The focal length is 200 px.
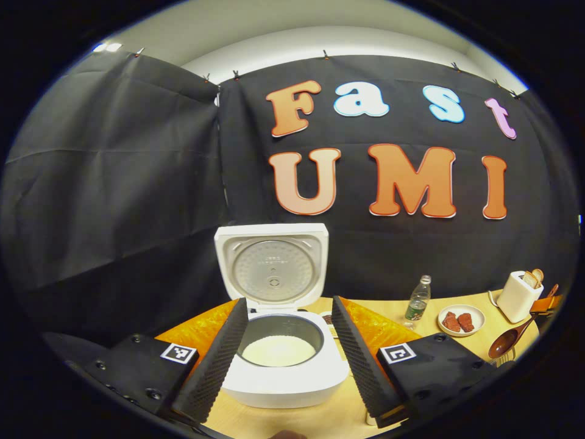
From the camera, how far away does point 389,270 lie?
0.716 meters

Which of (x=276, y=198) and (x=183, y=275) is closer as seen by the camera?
(x=183, y=275)

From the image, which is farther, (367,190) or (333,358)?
(367,190)

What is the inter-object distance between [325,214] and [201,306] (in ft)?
2.527

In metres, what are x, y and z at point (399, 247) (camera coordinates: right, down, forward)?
(0.427, 0.126, 0.687)

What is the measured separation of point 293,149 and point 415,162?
524 millimetres

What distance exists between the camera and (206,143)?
2.850 ft

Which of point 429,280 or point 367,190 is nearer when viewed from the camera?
point 429,280

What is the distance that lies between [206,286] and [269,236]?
0.672 metres

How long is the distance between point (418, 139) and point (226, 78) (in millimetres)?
1190

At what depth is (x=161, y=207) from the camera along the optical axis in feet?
2.008

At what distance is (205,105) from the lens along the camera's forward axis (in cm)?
84.5

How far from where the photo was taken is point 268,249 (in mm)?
403

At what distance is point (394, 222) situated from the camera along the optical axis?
683mm

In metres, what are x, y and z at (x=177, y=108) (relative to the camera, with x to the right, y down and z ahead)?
(-0.535, -0.599, 0.656)

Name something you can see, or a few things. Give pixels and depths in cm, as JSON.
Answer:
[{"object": "open rice cooker", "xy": [280, 341], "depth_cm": 42.7}]

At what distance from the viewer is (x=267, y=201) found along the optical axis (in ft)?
3.201

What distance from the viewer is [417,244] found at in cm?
65.1
